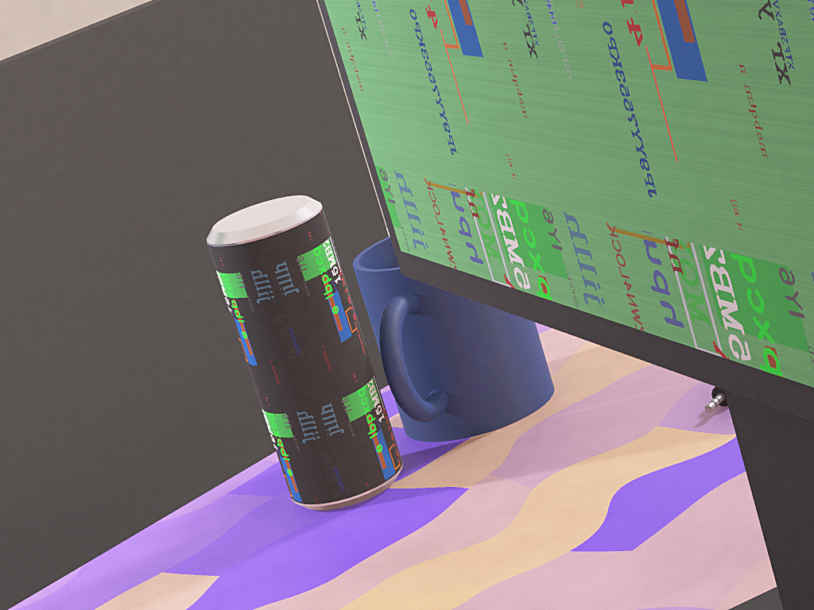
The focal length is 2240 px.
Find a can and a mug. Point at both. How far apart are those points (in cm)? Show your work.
Can: pixel (305, 352), depth: about 97.3 cm
Mug: pixel (450, 354), depth: about 102.5 cm
Gap across the image: about 6.4 cm
Depth gap = 102.5 - 97.3 = 5.2 cm
Distance = sqrt(gap across the image^2 + depth gap^2) = sqrt(6.4^2 + 5.2^2) = 8.2 cm
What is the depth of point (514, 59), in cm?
67.9
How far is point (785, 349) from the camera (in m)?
0.588
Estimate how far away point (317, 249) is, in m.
0.970
